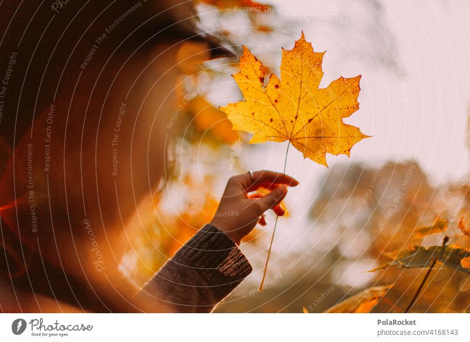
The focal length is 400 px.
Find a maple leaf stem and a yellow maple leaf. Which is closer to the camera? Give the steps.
Maple leaf stem: pixel (274, 228), depth ≈ 55.3 cm
Yellow maple leaf: pixel (296, 104), depth ≈ 49.3 cm
Depths: 49.3 < 55.3
Closer: yellow maple leaf
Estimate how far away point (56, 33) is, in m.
0.553
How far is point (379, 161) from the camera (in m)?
0.590
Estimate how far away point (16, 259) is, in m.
0.543
